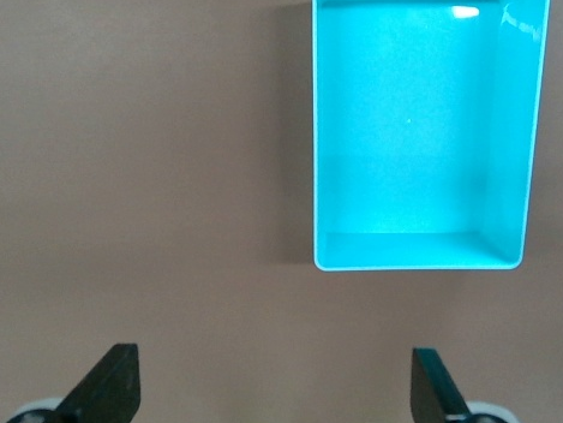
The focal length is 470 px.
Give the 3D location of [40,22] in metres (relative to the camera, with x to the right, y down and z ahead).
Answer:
(-0.298, -0.234, 0.577)

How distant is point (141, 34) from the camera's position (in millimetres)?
574

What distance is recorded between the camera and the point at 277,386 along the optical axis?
2.307 feet

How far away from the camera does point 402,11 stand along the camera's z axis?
0.55 m

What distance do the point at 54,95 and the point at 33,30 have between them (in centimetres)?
8.1

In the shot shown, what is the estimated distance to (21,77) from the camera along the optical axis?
23.55 inches

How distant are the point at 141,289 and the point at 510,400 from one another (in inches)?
22.41

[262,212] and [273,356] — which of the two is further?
[273,356]

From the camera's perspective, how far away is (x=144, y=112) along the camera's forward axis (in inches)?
23.66

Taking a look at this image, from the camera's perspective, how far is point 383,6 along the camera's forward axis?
54.6 cm

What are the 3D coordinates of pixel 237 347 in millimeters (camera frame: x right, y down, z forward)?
(-63, 197, 689)

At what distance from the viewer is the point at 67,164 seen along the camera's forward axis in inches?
24.67

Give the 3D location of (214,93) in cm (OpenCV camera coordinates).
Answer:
(-8.5, -15.0, 58.8)

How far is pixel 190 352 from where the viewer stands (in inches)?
27.39

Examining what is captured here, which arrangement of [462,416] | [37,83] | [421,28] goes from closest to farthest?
1. [462,416]
2. [421,28]
3. [37,83]

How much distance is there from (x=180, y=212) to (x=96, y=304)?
0.19 m

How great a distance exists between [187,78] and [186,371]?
0.42m

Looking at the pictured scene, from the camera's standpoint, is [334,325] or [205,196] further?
[334,325]

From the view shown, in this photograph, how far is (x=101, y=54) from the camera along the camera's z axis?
1.915ft

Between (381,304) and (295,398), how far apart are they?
0.20 m

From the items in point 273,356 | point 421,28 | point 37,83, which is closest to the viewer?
point 421,28

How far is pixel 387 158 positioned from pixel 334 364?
1.026 feet

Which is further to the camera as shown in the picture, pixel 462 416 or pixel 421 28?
pixel 421 28
